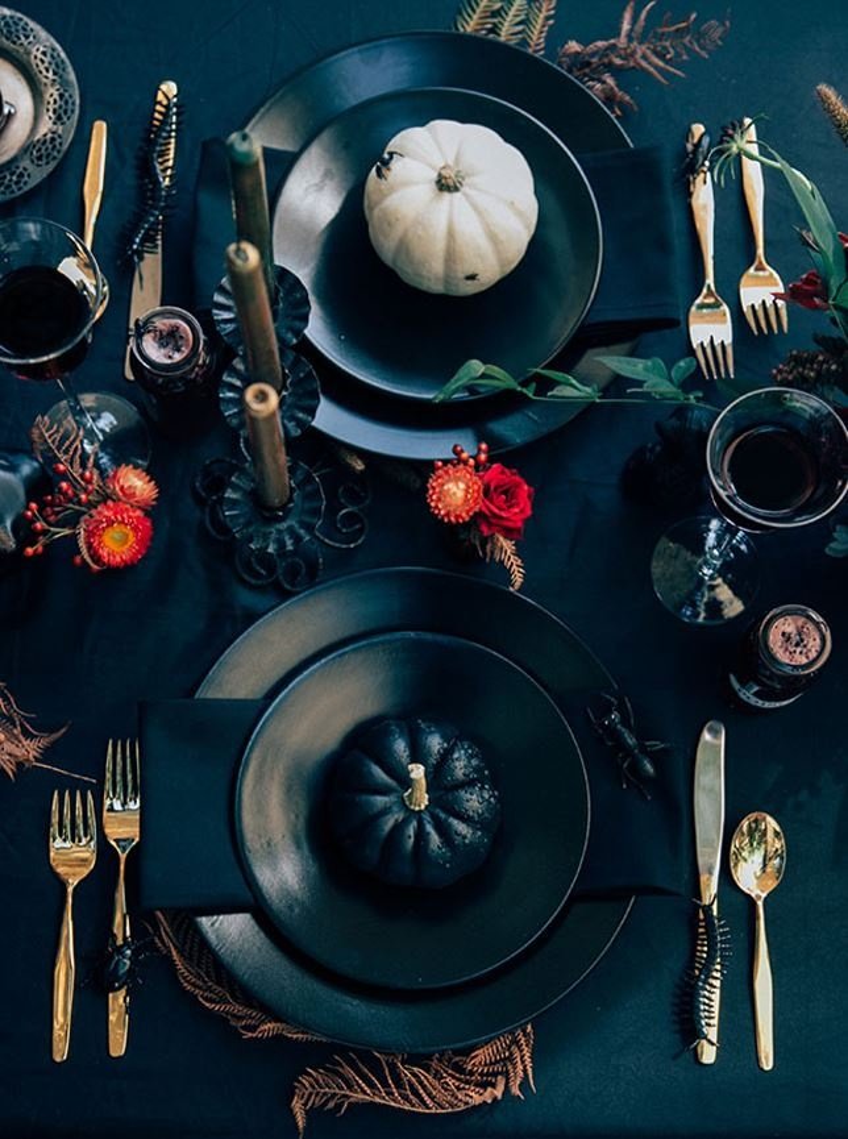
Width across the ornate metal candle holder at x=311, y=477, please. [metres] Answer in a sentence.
The ornate metal candle holder at x=311, y=477 is roughly 0.10 meters across.

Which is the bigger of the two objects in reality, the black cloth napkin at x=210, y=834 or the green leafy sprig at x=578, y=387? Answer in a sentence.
Comparing the real dimensions of the black cloth napkin at x=210, y=834 and the green leafy sprig at x=578, y=387, the bigger is the black cloth napkin.

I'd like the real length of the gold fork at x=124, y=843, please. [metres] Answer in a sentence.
Tip to tip, the gold fork at x=124, y=843 measures about 0.21 meters.

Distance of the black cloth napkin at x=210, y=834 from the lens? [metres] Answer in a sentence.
The distance from the camera to the black cloth napkin at x=210, y=834 is 1.22 meters.

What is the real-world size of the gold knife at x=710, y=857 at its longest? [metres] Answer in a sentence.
Measured along its longest side, the gold knife at x=710, y=857 is about 0.23 meters.

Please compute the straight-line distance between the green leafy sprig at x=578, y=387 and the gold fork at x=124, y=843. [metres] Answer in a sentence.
Measured point to point, the green leafy sprig at x=578, y=387 and the gold fork at x=124, y=843 are 0.42 meters apart.

